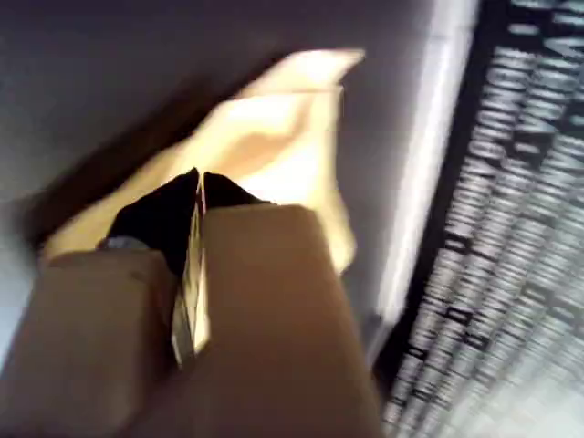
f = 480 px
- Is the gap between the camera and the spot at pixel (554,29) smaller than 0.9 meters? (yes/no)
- Yes
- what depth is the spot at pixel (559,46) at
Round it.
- 49 centimeters
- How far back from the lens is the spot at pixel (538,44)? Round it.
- 50 centimeters
